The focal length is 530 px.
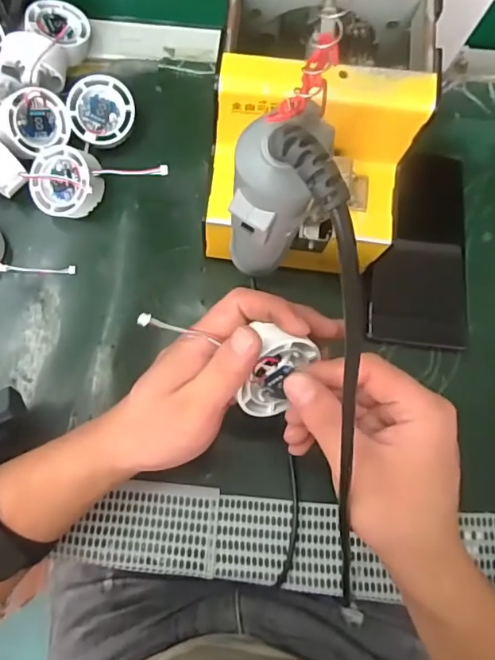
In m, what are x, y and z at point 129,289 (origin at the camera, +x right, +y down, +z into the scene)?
(-0.095, -0.034, 0.405)

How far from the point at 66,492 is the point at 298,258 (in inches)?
8.68

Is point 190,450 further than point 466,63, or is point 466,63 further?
point 466,63

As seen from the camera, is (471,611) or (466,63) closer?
(471,611)

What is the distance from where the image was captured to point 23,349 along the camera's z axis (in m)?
0.39

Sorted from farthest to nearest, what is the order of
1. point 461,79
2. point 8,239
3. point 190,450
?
point 461,79 → point 8,239 → point 190,450

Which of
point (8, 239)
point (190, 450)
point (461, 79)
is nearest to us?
point (190, 450)

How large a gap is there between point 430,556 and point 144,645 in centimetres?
32.8

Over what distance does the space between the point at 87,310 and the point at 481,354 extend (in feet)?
0.98

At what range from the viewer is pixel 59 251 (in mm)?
409

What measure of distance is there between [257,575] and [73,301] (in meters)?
0.23

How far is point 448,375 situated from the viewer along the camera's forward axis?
1.357ft

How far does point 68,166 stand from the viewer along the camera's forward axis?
38.6 centimetres

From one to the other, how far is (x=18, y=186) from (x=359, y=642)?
49.8cm

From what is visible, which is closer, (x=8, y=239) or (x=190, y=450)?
(x=190, y=450)

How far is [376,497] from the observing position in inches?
10.84

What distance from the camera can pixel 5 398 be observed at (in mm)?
339

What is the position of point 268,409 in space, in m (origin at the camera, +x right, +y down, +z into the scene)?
(0.010, 0.044, 0.319)

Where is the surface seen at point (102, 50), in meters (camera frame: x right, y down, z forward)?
(-0.134, -0.258, 0.449)

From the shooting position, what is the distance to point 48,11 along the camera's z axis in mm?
416

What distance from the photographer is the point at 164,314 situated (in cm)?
39.8

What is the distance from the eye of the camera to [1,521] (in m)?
0.30

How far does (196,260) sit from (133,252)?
2.01 inches
